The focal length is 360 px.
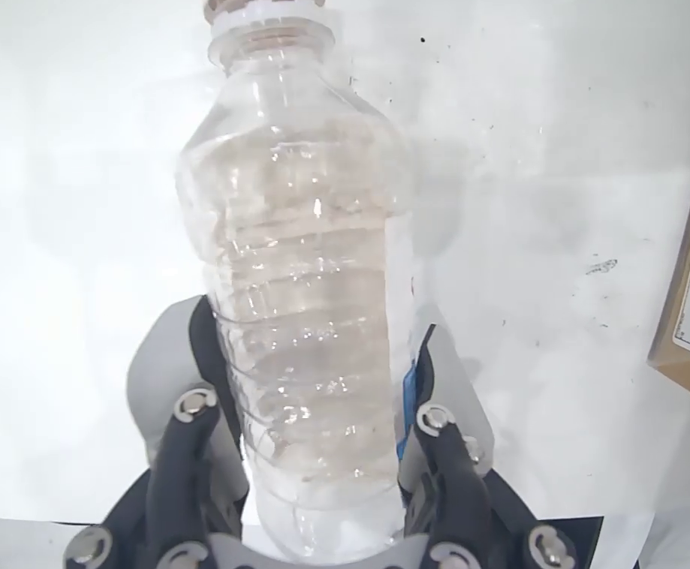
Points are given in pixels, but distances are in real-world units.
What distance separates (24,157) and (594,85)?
209mm

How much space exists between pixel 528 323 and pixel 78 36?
20.2 cm

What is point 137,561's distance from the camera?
0.194 feet

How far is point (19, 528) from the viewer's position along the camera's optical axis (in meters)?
0.92

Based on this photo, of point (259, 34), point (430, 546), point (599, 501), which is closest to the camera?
point (430, 546)

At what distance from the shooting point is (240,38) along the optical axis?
0.09 metres

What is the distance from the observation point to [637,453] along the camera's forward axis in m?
0.18

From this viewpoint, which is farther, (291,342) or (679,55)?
(679,55)

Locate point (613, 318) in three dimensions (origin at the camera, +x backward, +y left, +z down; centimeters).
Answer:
(-16.0, -11.8, 1.5)

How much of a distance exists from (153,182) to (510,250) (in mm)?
141

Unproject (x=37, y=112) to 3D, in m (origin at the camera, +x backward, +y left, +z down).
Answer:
(-0.125, 0.111, -0.063)

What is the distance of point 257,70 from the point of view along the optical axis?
8.7cm

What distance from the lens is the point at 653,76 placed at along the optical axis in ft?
0.44

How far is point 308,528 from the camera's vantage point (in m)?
0.10

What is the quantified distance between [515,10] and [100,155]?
15.2 centimetres

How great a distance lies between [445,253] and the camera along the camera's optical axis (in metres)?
0.15

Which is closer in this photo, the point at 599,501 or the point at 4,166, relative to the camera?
the point at 4,166
